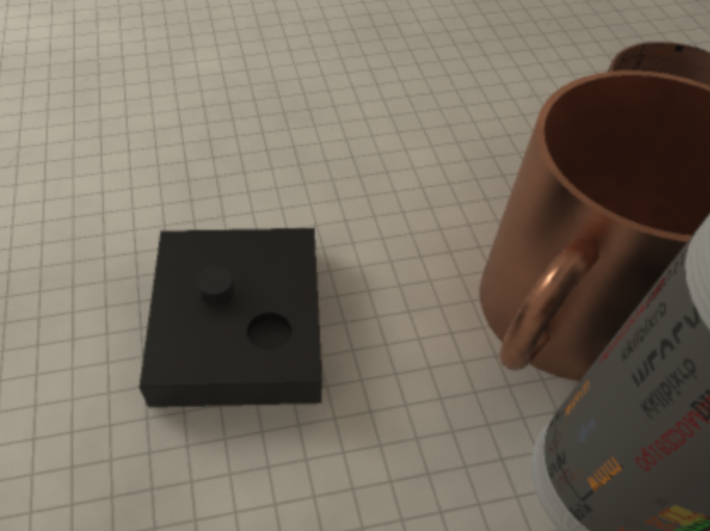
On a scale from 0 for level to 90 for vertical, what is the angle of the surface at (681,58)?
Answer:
~90 deg
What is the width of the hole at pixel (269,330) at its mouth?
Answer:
~2 centimeters
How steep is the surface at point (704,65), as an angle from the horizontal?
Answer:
~90 deg
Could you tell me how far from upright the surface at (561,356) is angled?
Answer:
~1 deg
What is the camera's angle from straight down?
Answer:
~39 deg
